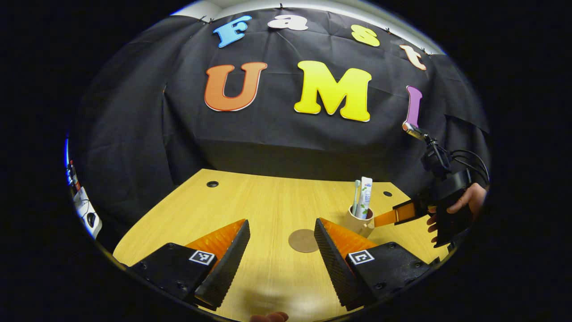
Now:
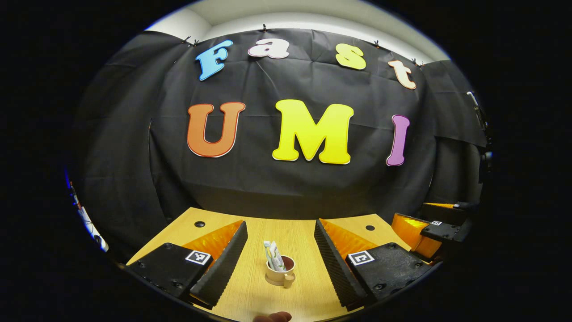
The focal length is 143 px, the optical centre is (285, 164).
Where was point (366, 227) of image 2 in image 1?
[384, 193]
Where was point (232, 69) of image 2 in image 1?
[252, 37]
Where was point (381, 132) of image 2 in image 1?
[397, 98]
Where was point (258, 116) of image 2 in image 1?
[280, 74]
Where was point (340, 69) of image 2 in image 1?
[356, 44]
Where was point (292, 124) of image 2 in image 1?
[314, 80]
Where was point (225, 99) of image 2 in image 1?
[245, 60]
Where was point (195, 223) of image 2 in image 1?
[208, 184]
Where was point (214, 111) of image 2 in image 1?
[234, 70]
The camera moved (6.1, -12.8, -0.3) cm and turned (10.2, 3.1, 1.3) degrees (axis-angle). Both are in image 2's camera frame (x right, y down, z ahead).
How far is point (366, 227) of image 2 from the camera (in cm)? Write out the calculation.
In image 1: (384, 193)
Lens distortion: too large to triangulate
Depth ≈ 64.0 cm
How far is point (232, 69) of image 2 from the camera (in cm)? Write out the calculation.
In image 1: (252, 37)
Lens distortion: too large to triangulate
Depth ≈ 58.4 cm
